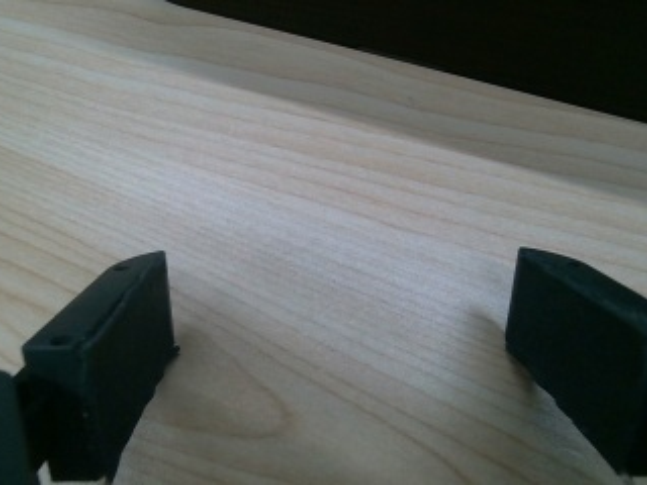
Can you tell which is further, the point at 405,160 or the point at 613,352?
the point at 405,160

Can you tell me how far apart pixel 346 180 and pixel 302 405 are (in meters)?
0.062

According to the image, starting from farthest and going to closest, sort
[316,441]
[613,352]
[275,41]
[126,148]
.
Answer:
[275,41], [126,148], [316,441], [613,352]

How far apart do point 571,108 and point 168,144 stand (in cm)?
12.6

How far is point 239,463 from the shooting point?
0.089 m

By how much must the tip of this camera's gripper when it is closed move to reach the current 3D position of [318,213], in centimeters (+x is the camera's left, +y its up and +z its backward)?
(0.4, 1.4, -0.7)

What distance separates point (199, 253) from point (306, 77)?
2.81 inches

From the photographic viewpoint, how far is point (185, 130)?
13.2 cm

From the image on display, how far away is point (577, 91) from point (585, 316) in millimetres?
96

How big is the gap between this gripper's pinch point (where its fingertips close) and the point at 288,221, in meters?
0.018

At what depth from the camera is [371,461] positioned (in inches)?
3.56

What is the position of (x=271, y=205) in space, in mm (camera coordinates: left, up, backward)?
(14, 10, -120)

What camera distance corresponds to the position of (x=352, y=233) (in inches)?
4.59

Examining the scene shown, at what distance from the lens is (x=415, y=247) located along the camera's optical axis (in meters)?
0.115

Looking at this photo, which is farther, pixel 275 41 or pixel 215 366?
pixel 275 41

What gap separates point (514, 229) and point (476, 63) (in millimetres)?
58

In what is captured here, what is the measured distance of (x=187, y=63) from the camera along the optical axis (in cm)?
14.7

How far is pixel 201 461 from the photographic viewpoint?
0.292 ft

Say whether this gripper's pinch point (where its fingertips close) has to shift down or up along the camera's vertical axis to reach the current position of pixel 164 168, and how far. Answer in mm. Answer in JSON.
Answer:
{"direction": "up", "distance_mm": 28}

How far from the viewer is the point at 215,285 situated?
10.8cm

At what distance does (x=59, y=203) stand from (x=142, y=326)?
6.8cm

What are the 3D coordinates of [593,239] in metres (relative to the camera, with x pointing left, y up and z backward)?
(-0.071, 0.001, -0.119)

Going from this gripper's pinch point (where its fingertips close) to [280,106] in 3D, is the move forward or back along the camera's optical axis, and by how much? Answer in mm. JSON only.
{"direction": "forward", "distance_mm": 26}

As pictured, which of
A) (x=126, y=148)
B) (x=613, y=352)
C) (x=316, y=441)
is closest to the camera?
(x=613, y=352)

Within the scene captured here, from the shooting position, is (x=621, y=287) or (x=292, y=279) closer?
(x=621, y=287)

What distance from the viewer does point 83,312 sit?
0.063 meters

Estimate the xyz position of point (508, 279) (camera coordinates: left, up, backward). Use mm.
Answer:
(-46, -9, -112)
